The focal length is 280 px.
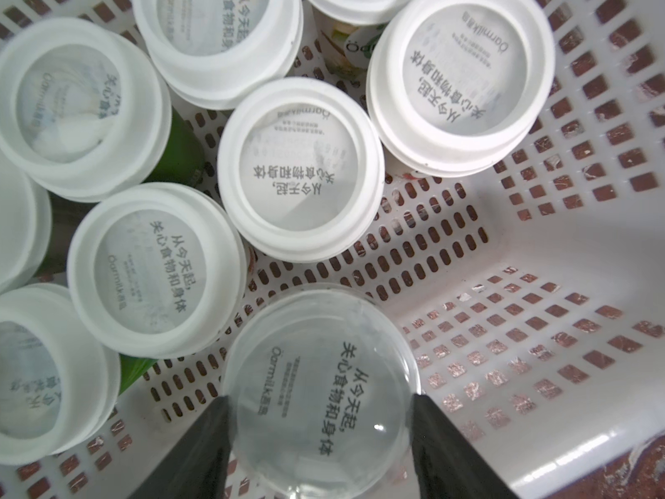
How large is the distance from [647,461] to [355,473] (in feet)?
0.78

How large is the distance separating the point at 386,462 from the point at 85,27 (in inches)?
7.70

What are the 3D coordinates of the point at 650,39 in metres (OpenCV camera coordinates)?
(0.110, -0.069, 0.102)

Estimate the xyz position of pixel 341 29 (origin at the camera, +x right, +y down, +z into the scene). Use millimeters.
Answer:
(4, -103, 140)

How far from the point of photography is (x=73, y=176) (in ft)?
0.36

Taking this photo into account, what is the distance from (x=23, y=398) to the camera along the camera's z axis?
0.395 feet

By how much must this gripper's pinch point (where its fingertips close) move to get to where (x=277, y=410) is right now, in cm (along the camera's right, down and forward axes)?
(-1.4, 0.1, -0.1)

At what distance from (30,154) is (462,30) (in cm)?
18.5

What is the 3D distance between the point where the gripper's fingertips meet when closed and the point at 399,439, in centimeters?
2.9

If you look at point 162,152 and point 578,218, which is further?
point 578,218

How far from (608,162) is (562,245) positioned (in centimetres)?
4.5

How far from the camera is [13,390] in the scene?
12.1cm

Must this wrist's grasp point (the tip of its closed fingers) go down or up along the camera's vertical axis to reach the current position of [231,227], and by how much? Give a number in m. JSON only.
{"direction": "up", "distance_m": 0.059}

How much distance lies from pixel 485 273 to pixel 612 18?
0.12m

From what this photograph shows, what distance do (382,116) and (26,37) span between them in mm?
150

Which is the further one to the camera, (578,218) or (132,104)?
(578,218)

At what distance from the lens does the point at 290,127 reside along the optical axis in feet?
0.38

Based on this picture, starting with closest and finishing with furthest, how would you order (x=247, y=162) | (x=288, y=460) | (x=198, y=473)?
(x=198, y=473), (x=288, y=460), (x=247, y=162)

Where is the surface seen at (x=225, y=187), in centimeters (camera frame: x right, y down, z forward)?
(-4.3, -2.3, 11.0)

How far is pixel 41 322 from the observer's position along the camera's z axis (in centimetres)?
10.9

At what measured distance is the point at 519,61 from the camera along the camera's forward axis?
0.378ft

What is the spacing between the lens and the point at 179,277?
121mm

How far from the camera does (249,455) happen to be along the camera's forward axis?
3.69 inches

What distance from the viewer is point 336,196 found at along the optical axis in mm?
118

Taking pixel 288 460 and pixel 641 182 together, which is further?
pixel 641 182

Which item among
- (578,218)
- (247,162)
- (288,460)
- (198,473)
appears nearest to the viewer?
(198,473)

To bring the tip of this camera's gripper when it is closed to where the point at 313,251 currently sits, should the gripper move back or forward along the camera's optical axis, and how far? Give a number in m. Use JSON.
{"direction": "forward", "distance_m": 0.021}
